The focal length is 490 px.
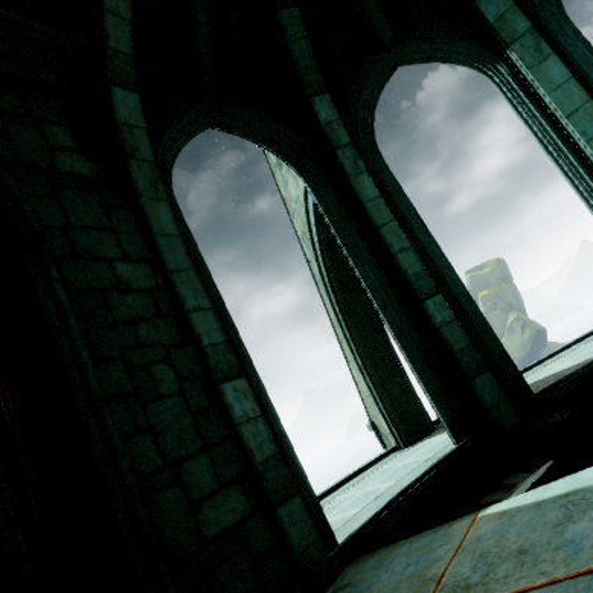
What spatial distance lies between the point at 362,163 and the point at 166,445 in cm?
486

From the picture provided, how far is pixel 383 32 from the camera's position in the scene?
24.9 ft

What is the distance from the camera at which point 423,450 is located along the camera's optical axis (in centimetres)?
800

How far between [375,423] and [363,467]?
139 centimetres

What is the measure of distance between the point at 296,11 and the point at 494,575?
7164mm

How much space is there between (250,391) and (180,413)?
0.82 m

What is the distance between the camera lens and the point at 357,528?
5.17 meters

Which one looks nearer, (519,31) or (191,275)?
(191,275)

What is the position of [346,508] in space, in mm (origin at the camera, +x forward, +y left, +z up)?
(6964, -722, -2873)

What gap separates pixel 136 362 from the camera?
4280mm

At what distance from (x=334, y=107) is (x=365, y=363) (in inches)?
191

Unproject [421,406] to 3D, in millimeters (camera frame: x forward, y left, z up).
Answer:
(9544, -2459, -2098)

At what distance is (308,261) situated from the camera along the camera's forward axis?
10.1 metres

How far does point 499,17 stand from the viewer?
21.7 ft

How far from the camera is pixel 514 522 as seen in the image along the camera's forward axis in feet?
11.1

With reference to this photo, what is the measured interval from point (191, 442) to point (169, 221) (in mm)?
2358

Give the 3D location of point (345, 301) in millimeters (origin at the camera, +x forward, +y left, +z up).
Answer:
(9281, -955, -56)

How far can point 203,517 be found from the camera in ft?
13.1

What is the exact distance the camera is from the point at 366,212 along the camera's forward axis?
702 centimetres
